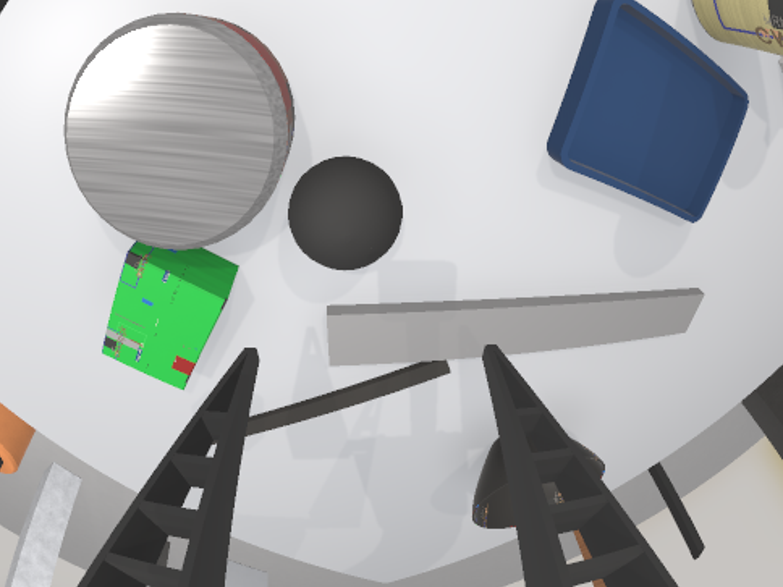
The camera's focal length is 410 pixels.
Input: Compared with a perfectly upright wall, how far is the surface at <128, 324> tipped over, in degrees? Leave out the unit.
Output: 90
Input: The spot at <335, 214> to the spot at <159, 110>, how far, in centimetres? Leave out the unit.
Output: 6.8
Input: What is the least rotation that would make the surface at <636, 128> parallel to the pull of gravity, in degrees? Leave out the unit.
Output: 90
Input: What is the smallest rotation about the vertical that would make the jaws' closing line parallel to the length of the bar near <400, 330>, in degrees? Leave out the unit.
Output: 2
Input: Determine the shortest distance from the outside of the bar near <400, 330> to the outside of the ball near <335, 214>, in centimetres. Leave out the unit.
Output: 3.8
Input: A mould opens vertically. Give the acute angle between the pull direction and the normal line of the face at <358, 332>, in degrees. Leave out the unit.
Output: 0
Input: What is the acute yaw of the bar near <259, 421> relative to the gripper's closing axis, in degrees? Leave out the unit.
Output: 21
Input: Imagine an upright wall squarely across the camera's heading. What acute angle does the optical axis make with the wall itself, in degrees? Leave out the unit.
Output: 36
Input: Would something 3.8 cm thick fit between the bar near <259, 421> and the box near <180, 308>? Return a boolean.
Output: True
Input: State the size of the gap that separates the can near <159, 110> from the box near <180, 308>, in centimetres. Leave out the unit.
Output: 0.8
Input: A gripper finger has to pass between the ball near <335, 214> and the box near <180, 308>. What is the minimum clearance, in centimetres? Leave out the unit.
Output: 3.8
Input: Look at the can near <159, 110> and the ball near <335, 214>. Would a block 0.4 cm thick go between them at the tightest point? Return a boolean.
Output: True
